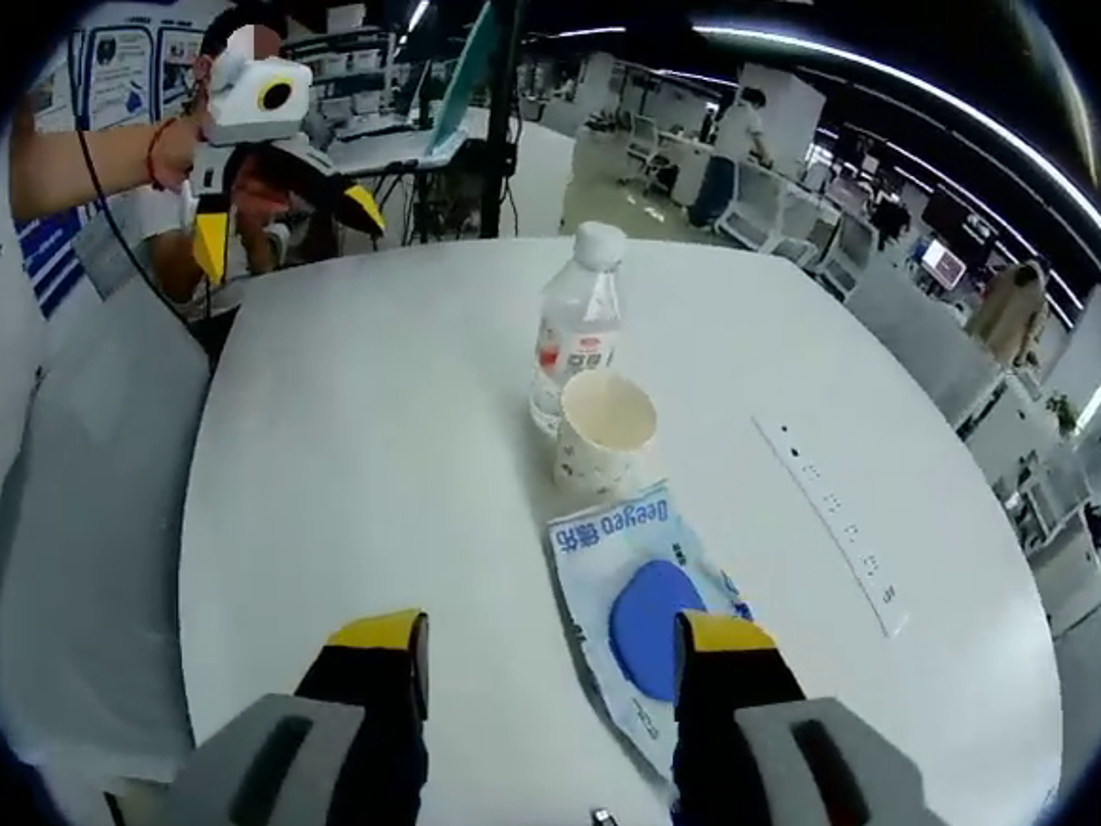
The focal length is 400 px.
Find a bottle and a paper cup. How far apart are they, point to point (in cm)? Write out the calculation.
Bottle: pixel (582, 311), depth ≈ 25.4 cm
Paper cup: pixel (607, 429), depth ≈ 27.7 cm
Gap across the image ≈ 7.9 cm
Depth gap = 27.7 - 25.4 = 2.3 cm
Distance = sqrt(gap across the image^2 + depth gap^2) = sqrt(7.9^2 + 2.3^2) = 8.2 cm
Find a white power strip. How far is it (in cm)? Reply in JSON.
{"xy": [855, 544], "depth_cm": 30.5}
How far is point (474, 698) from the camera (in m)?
0.20
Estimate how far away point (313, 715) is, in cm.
5.1
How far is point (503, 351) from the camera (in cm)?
41.0
